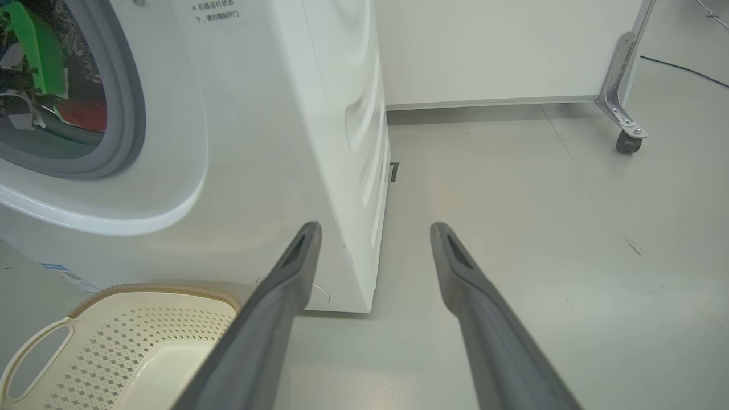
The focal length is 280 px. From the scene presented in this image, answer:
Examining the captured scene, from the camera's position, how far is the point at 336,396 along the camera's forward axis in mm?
384

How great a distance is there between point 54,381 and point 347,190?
44.5 centimetres

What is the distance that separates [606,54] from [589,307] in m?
0.60

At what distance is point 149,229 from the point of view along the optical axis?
335 mm

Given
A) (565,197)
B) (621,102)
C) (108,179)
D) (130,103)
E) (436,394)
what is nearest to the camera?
(130,103)

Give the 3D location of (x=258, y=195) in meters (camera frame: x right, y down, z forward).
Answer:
(-0.104, -0.028, 0.277)

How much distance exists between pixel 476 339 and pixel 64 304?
32.83 inches

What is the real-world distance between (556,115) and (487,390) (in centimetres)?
97.5

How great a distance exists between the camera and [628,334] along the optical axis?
382 millimetres

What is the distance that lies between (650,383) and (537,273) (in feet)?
0.64

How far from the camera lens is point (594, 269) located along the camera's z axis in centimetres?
46.1

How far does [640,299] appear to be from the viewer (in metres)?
0.41

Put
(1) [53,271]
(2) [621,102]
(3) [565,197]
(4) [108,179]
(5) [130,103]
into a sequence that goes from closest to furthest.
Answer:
(5) [130,103], (4) [108,179], (1) [53,271], (3) [565,197], (2) [621,102]

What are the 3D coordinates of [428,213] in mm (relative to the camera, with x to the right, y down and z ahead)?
(137, -22, 609)

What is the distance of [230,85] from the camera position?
0.20 metres

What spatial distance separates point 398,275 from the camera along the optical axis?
51.0 cm

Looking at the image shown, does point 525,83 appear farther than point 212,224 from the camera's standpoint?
Yes

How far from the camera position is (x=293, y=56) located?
0.19 meters

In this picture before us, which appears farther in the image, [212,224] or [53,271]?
[53,271]

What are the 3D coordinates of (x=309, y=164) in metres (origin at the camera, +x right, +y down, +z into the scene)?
(-0.047, -0.051, 0.244)

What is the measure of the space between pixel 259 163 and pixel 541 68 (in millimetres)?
744

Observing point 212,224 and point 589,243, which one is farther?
point 589,243

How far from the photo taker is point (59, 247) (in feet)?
1.30
